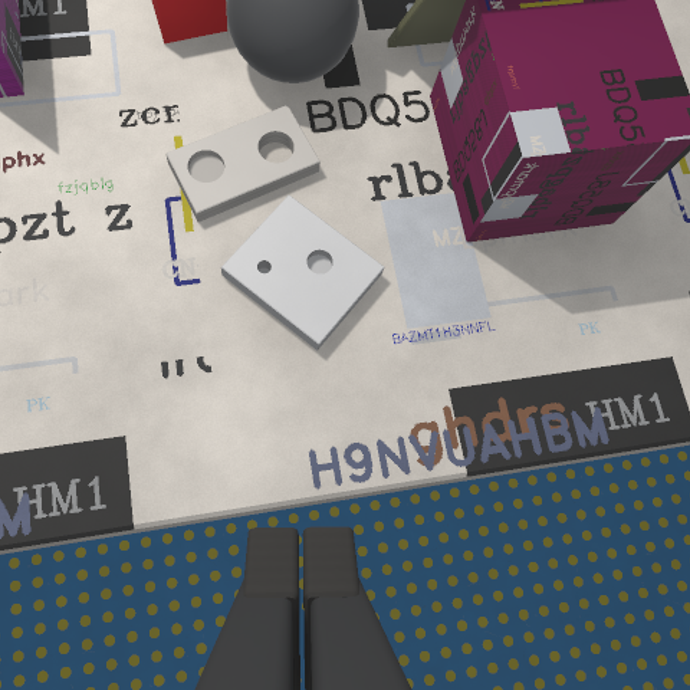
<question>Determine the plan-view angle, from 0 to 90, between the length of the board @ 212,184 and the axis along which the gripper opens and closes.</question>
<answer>26 degrees</answer>
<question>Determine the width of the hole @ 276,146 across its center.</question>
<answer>1.9 centimeters</answer>
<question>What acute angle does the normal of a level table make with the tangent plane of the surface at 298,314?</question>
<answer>89 degrees</answer>
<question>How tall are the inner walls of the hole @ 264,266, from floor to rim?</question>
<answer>0.9 centimeters</answer>
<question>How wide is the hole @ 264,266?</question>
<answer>0.7 centimeters</answer>
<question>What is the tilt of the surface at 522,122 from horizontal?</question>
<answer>1 degree</answer>
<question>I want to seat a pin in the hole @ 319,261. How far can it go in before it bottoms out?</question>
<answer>0.6 centimeters</answer>
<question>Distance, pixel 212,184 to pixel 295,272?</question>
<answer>6.2 centimeters</answer>
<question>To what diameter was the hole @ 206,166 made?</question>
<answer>1.9 centimeters</answer>
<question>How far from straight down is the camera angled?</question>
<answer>18 degrees</answer>
